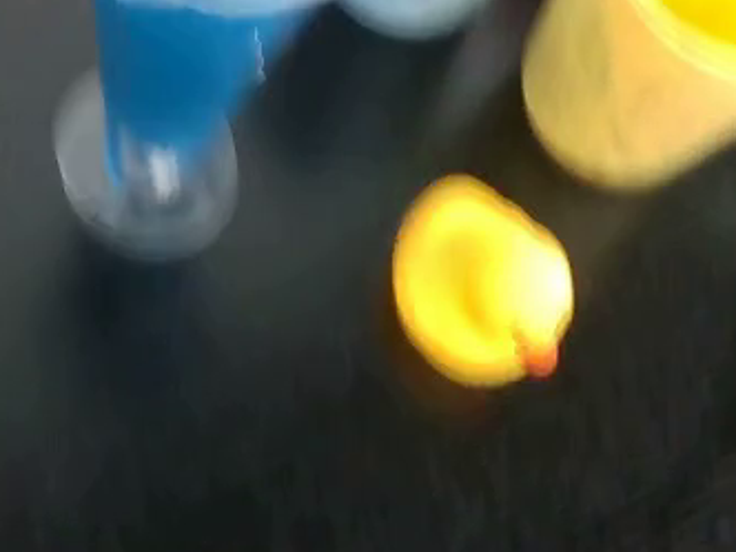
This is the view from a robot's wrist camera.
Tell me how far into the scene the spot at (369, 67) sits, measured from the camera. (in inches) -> Roughly 17.4in
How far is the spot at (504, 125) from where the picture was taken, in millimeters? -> Roughly 447mm
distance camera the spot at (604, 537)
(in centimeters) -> Roughly 39.6cm
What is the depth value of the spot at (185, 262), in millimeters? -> Roughly 398mm
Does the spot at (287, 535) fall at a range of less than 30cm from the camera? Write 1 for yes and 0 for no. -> 0
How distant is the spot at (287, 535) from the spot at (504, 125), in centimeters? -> Roughly 15.7cm
